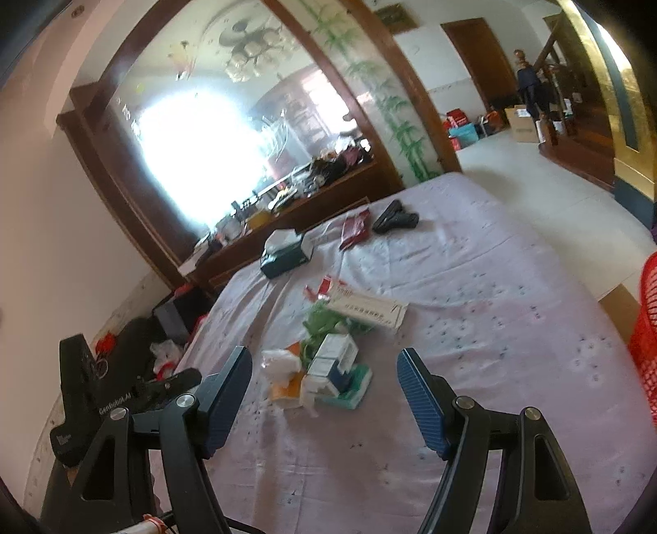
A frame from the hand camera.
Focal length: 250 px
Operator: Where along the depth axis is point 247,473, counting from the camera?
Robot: 0.260 m.
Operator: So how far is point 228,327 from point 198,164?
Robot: 1.616 m.
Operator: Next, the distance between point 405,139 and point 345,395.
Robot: 1.011 m.
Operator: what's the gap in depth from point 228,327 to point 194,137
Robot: 0.969 m.
